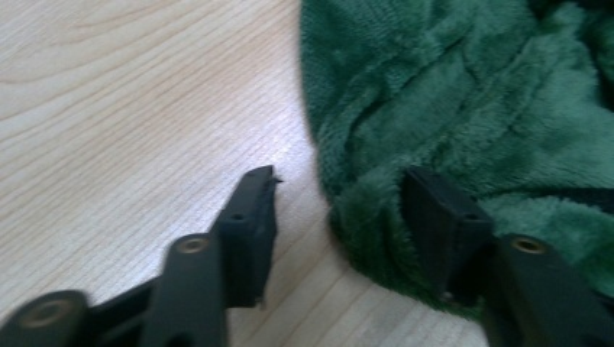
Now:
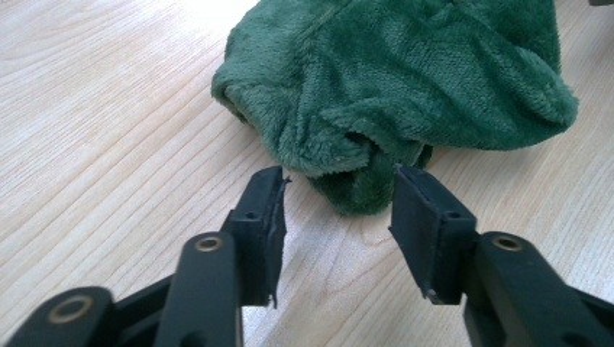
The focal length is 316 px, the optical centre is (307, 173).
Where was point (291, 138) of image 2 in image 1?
moved
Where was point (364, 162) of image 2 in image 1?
moved
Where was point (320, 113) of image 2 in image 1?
moved
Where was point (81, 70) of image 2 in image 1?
[143, 120]
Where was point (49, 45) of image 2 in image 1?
[79, 60]
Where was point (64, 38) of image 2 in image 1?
[103, 48]
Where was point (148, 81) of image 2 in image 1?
[260, 157]
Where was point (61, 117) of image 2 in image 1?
[122, 215]
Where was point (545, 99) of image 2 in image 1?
moved
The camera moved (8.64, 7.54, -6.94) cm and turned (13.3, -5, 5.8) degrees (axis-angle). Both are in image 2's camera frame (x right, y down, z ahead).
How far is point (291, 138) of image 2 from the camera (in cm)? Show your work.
Match in image 1: it moved, so can't triangulate
Depth by eye ≈ 11.4 cm
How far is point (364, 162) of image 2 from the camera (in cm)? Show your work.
Match in image 1: it moved, so can't triangulate
Depth by eye ≈ 11.6 cm
